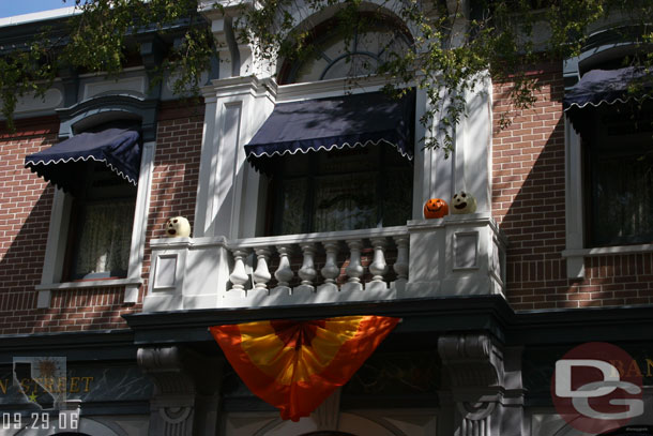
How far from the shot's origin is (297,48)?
13703mm

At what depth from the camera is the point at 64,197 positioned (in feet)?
51.6

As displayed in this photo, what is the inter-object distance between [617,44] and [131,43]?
727 cm

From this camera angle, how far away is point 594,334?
12.0 m

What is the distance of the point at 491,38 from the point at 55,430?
7968 mm

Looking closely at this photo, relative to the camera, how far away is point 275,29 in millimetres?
14891

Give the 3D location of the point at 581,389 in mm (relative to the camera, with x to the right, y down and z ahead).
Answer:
(2947, 1977, 11867)

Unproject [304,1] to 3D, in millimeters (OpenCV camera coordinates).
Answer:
(-313, -3083, 14656)

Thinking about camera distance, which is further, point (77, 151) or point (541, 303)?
point (77, 151)

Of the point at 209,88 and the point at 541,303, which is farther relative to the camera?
the point at 209,88

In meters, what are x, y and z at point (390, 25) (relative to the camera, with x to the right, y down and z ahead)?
(0.93, -2.81, 14.97)

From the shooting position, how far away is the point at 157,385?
1345 cm

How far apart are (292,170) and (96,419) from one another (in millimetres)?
4395

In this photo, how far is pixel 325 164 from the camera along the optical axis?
1459cm

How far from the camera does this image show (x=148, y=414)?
13852 mm

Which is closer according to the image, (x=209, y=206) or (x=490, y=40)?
(x=490, y=40)

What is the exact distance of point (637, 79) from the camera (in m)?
11.9

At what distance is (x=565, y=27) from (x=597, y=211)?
2738 mm

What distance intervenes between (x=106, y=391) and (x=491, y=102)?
6.57 meters

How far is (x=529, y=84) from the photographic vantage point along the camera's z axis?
1317 centimetres

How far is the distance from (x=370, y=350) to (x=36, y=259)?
20.3 ft
